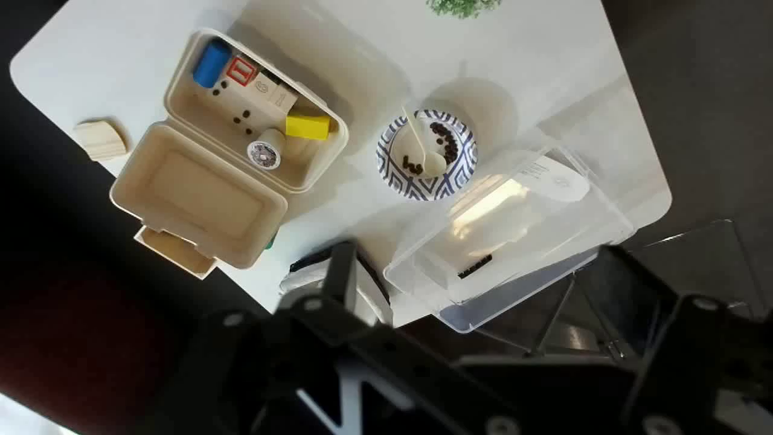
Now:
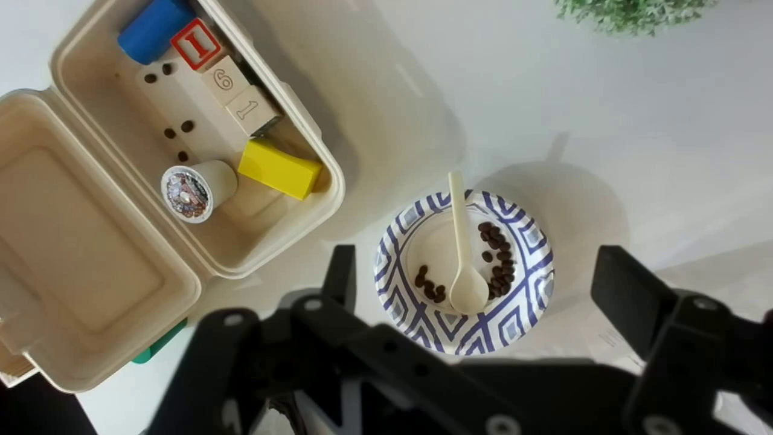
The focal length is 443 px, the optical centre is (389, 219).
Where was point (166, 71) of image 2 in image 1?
[224, 86]
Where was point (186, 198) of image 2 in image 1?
[264, 157]
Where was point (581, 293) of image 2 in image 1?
[499, 146]
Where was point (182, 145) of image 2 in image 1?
[246, 125]
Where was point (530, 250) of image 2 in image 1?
[460, 133]
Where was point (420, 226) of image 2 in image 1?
[395, 137]
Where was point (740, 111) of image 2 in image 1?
[561, 22]
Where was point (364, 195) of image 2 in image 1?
[359, 125]
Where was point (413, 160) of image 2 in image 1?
[382, 98]
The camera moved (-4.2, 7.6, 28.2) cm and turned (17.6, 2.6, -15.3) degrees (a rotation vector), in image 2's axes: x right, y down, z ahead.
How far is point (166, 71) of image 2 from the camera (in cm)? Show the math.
In image 1: (224, 86)
Lens distortion: small
Without the rotation = (224, 86) rotated by (-17.6, -2.6, 15.3) degrees = (233, 184)
Parallax in y = 184 - 71 = 113 px
Pixels from centre = 184 - 219 = -35 px
Depth = (focal length · move down - pixels from centre · move ahead) / parallax = (443 · 7.6 - (-35) · 28.2) / 113 = (3366.8 - (-987)) / 113 = 4353.8 / 113 = 38.5 cm
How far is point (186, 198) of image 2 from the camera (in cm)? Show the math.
In image 1: (264, 157)
Lens distortion: small
Without the rotation = (264, 157) rotated by (-17.6, -2.6, 15.3) degrees = (246, 259)
Parallax in y = 259 - 198 = 61 px
Pixels from centre = 259 - 219 = 40 px
Depth = (focal length · move down - pixels from centre · move ahead) / parallax = (443 · 7.6 - 40 · 28.2) / 61 = (3366.8 - 1128) / 61 = 2238.8 / 61 = 36.7 cm
